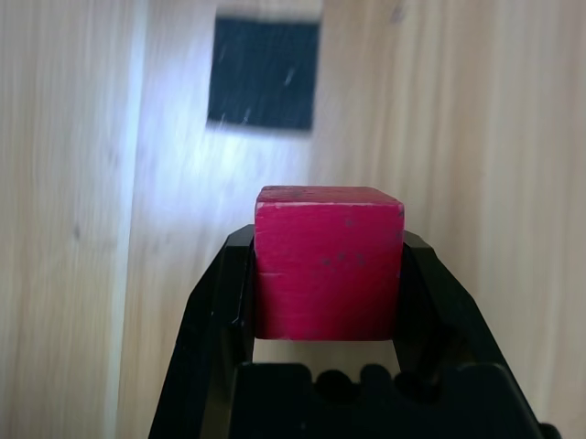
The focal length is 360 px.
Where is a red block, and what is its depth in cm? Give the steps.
Location: (327, 261)
Edges: (254, 262), (400, 266)
Size in pixels = √((400 − 254)² + (266 − 262)²) = 146 px
True size ≈ 4.1 cm
Depth = focal length × true size / size in pixels = 360 × 4.1 / 146 = 10.1 cm
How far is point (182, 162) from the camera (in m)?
0.171
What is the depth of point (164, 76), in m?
0.171
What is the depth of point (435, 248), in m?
0.168
